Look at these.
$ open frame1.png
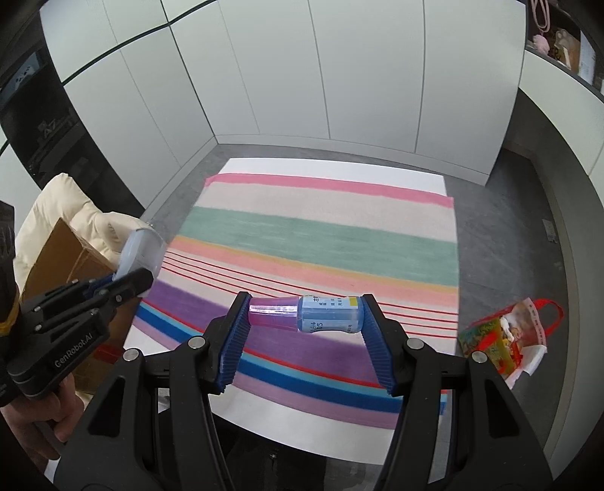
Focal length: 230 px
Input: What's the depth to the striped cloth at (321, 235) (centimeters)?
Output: 39.9
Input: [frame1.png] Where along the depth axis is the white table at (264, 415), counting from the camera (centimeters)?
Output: 24.5
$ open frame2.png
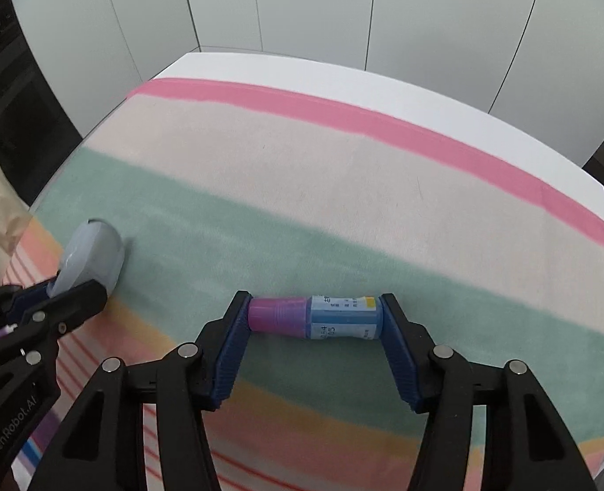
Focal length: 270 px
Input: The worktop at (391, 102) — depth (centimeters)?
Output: 18.9
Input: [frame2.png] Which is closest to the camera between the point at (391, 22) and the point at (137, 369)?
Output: point at (137, 369)
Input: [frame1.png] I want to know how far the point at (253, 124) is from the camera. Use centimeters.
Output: 131.9
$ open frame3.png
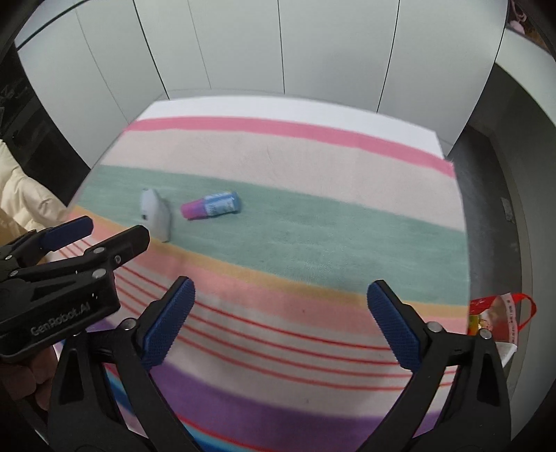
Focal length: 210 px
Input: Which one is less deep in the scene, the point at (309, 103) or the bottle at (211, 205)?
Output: bottle at (211, 205)
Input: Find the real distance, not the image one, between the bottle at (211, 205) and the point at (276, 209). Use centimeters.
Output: 6.2
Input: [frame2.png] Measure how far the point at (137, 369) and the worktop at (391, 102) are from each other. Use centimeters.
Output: 23.4
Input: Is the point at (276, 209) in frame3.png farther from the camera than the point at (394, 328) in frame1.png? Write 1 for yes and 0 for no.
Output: 1
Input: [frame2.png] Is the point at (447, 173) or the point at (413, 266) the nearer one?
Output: point at (413, 266)
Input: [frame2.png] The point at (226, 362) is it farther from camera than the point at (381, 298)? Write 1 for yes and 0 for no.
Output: 0
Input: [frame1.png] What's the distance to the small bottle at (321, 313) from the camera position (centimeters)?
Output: 10.0
